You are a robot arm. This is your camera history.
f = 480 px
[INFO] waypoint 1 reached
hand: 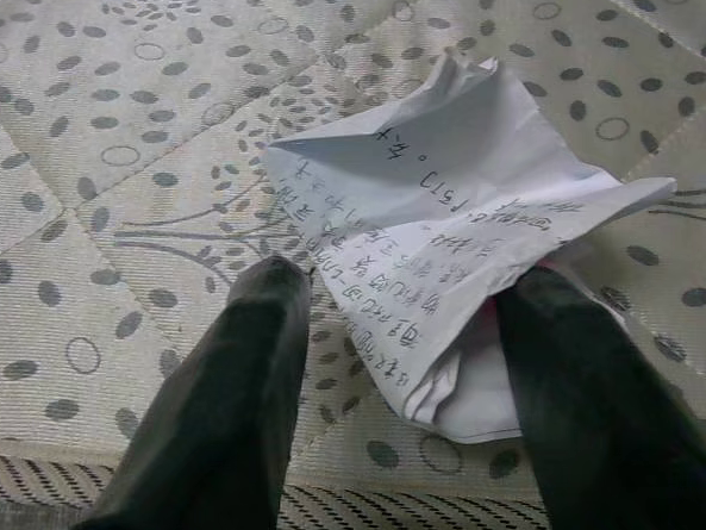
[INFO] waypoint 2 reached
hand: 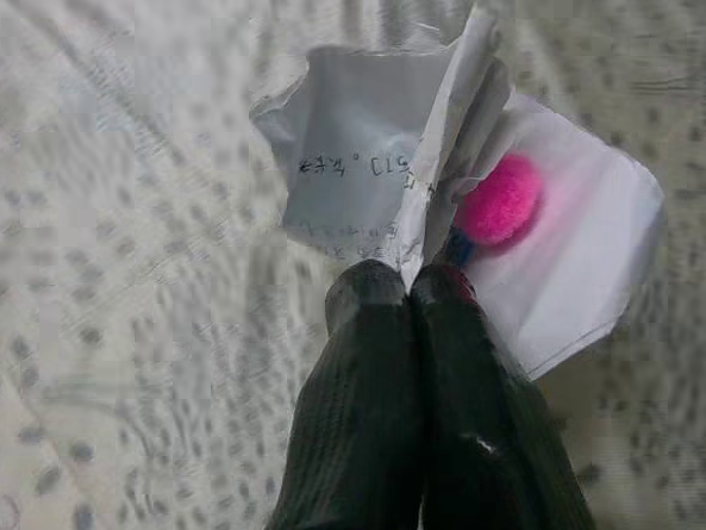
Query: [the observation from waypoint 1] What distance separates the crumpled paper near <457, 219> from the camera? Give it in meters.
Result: 0.128
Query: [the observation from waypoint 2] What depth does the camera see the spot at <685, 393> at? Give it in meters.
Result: 0.148
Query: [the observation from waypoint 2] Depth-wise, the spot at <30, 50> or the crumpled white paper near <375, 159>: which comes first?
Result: crumpled white paper near <375, 159>
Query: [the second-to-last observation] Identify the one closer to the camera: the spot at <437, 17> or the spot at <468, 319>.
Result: spot at <468, 319>
